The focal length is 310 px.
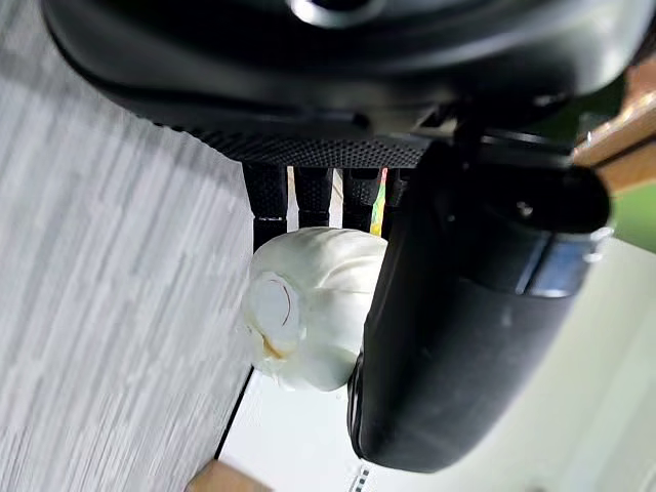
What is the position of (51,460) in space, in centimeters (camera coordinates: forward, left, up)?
(99.2, 95.5, -65.8)

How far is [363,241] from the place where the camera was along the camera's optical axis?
4.88 inches

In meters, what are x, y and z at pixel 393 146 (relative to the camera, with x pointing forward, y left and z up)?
(0.072, -0.011, 0.026)

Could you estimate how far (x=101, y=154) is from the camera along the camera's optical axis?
771 millimetres

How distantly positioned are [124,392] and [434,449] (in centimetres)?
154.2

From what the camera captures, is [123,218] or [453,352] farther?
[123,218]

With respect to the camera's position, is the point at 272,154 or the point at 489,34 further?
the point at 272,154

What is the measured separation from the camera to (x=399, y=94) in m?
0.050

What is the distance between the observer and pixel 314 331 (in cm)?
10.4

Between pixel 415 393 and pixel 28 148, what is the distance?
0.899m

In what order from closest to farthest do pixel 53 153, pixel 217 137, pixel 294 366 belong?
pixel 217 137 → pixel 294 366 → pixel 53 153

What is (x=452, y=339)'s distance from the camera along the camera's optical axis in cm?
5.1

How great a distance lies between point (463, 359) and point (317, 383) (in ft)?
0.206

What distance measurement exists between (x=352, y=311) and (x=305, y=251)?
0.029 m

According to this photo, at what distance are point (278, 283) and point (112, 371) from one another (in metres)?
1.348

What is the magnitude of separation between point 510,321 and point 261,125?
58mm

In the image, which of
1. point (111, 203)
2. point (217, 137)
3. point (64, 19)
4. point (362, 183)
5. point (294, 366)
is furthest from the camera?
point (111, 203)

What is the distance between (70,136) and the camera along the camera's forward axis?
690 millimetres

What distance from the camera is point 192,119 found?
6.2cm

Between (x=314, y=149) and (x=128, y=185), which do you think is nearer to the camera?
(x=314, y=149)

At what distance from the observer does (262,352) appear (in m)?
0.112

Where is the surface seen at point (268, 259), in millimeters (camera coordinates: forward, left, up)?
(119, 29, 0)

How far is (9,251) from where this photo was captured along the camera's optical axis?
660mm
